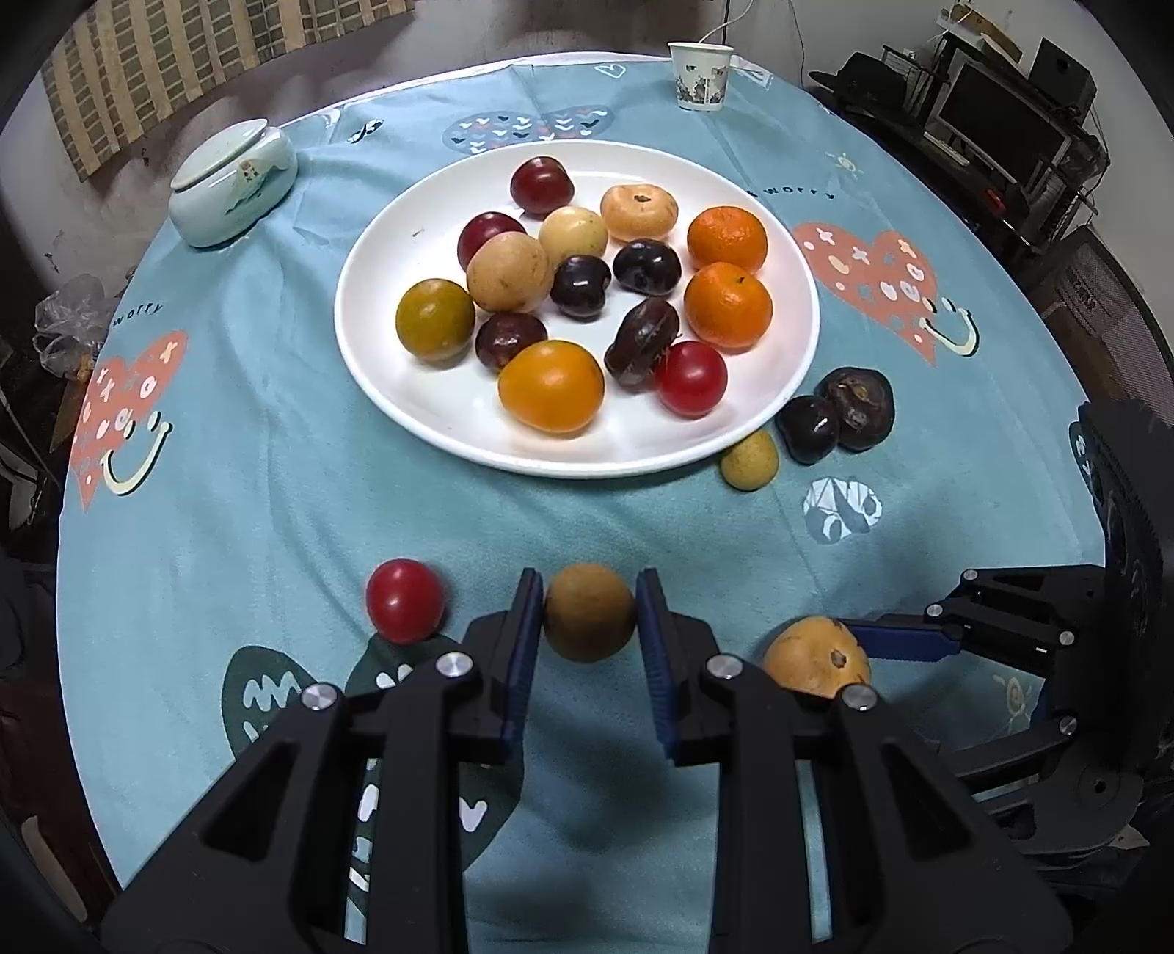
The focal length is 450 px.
After applying np.flipud to the image, which would appear lower, the brown round fruit at (588,601) or the red tomato at (690,376)?
[A] the brown round fruit [B] the red tomato
B
If you cropped rows off the top of the photo one at a time, which of the red tomato at (690,376) or the brown round fruit at (588,601) would disappear first?
[A] the red tomato [B] the brown round fruit
A
To make 'the red tomato at (690,376) is ___ the camera than the brown round fruit at (588,601)' true, which would you put in the blank, farther from or closer to?
[A] farther from [B] closer to
A
